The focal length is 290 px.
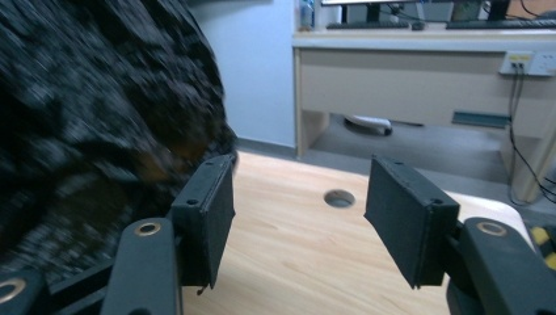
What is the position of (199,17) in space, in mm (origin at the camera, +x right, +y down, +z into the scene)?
(-451, -815, 1659)

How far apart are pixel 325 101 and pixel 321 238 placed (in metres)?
1.28

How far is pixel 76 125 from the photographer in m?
0.14

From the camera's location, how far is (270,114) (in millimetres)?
1747

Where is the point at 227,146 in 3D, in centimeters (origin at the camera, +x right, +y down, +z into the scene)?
(-4.3, -0.9, 24.5)

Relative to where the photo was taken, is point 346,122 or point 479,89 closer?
point 479,89

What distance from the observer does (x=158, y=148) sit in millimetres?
178

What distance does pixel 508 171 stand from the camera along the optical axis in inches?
59.66

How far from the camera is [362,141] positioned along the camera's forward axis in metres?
1.95

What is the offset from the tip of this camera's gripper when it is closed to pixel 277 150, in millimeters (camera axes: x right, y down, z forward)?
(-8, -51, 1733)

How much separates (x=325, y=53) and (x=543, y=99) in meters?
0.92

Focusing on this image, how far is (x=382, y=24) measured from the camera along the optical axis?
1.53 m

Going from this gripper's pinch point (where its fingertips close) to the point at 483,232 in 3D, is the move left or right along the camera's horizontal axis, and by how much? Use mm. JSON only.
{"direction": "right", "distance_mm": 36}

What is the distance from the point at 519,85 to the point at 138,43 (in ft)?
4.74

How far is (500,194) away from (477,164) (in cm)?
28.8

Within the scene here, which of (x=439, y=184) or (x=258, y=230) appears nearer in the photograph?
(x=258, y=230)

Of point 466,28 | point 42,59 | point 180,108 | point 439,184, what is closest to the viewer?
point 42,59

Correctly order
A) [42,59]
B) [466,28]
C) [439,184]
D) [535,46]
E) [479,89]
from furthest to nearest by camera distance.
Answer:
1. [439,184]
2. [466,28]
3. [479,89]
4. [535,46]
5. [42,59]

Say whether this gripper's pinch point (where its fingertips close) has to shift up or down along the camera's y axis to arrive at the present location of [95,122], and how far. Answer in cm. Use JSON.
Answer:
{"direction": "up", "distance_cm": 2.4}

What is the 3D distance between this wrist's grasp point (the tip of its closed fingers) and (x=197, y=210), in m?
0.05

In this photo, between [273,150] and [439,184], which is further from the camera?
[273,150]

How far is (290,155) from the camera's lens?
5.943 feet

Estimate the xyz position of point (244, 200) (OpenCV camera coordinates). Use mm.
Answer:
(-53, 71, 468)

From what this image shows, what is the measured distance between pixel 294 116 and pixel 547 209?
127.6 cm

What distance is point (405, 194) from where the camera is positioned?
0.08 m

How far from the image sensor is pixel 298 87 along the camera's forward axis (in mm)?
1600

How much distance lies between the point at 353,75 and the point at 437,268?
1.47 m
